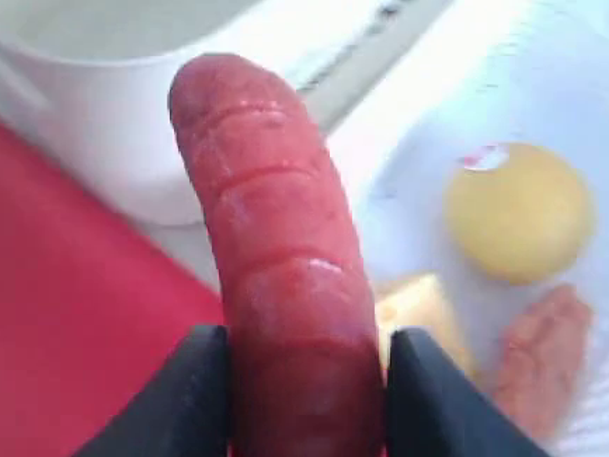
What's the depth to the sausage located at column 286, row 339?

Approximately 101 mm.

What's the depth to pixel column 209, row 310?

Approximately 301 mm.

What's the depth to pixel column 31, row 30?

Approximately 362 mm.

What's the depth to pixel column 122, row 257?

Approximately 313 mm.

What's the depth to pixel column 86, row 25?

Approximately 369 mm.

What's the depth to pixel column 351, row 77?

Approximately 315 mm.

